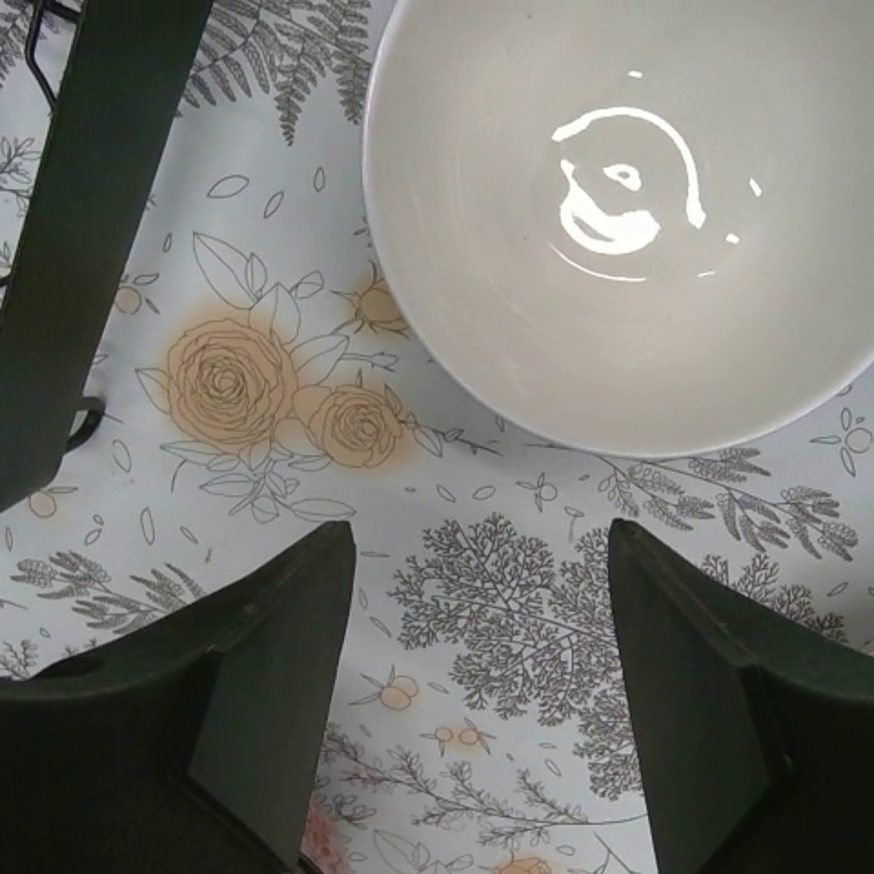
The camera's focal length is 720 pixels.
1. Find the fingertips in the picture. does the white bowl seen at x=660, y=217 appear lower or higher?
Higher
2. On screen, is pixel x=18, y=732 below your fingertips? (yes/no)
Yes
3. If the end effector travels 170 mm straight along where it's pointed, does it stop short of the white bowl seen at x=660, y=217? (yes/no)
No
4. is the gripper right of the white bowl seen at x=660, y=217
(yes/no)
No
